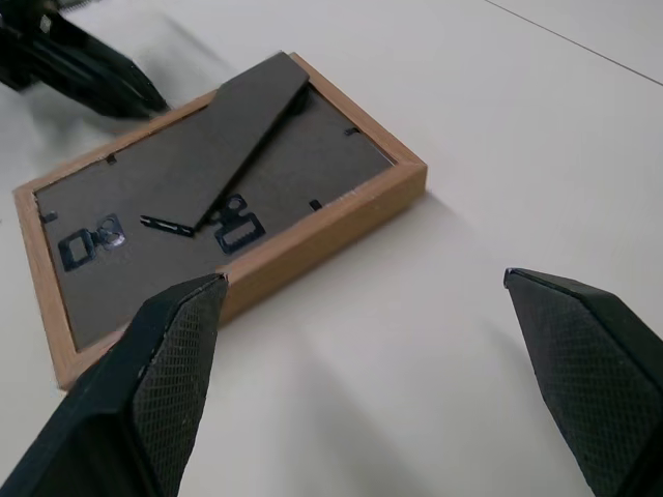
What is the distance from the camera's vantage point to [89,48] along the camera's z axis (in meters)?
0.229

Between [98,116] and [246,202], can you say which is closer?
[246,202]

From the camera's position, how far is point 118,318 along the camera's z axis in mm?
154

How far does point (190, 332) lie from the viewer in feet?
0.254

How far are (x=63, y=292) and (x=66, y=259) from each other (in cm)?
1.7

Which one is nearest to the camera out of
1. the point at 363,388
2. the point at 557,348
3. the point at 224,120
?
the point at 557,348

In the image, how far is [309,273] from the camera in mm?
179

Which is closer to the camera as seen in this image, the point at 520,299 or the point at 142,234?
the point at 520,299

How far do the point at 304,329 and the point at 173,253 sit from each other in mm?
62

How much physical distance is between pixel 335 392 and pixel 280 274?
0.169ft

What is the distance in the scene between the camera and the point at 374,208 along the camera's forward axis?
0.174m

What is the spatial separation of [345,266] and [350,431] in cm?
6.8

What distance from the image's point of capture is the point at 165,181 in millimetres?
189

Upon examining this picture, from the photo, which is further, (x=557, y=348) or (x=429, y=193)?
(x=429, y=193)

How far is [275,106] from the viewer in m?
0.202

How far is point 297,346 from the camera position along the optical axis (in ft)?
0.525

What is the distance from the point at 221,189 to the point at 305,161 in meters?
0.040

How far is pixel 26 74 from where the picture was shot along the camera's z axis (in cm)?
22.4

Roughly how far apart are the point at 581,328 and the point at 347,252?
4.61 inches

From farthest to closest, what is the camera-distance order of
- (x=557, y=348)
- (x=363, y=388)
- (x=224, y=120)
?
(x=224, y=120)
(x=363, y=388)
(x=557, y=348)

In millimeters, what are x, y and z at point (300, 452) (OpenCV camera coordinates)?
(-8, 68, 134)

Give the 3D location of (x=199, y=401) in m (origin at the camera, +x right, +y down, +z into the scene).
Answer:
(-0.025, 0.031, 0.081)

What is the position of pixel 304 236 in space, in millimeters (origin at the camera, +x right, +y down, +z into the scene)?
(-9, -5, 161)
